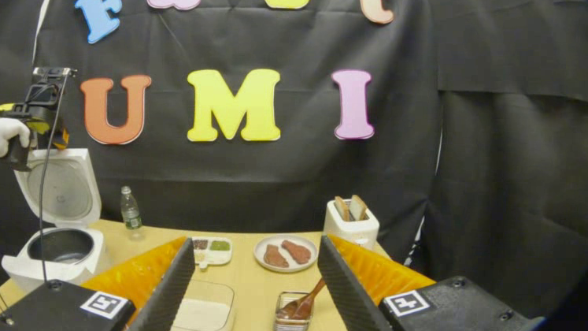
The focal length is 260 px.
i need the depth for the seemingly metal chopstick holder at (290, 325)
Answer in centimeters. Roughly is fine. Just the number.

43

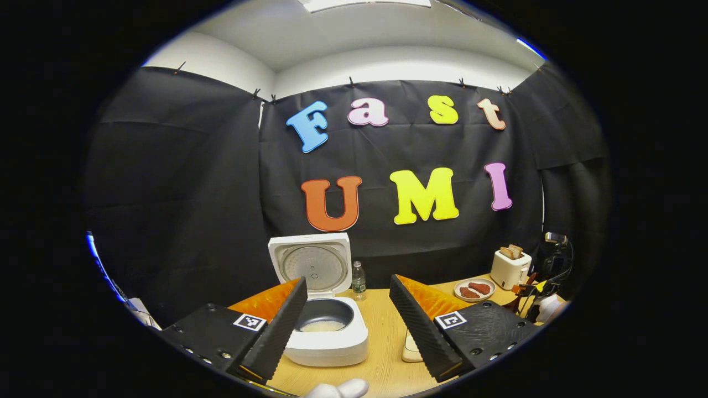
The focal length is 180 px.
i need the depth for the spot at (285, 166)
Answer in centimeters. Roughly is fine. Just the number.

89

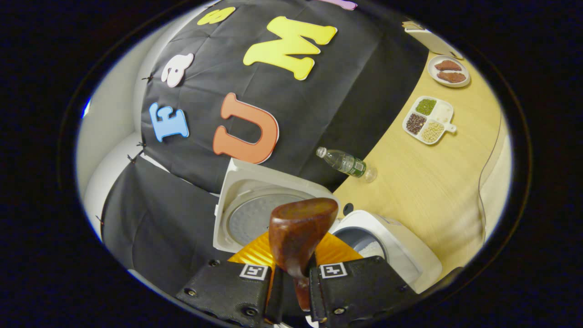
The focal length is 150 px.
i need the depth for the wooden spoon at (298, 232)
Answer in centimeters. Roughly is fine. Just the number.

6

